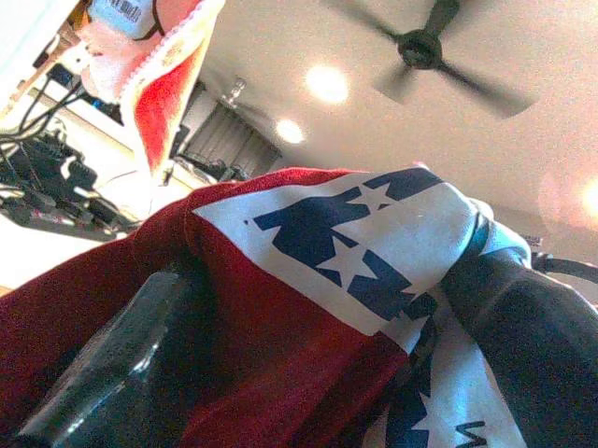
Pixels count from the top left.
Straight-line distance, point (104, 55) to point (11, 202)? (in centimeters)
Straight line: 31.9cm.
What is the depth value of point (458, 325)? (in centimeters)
8.7cm.
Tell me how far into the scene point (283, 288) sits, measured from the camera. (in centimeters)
Maybe 7.7cm.
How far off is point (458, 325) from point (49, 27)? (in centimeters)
Best guess: 29.7cm.
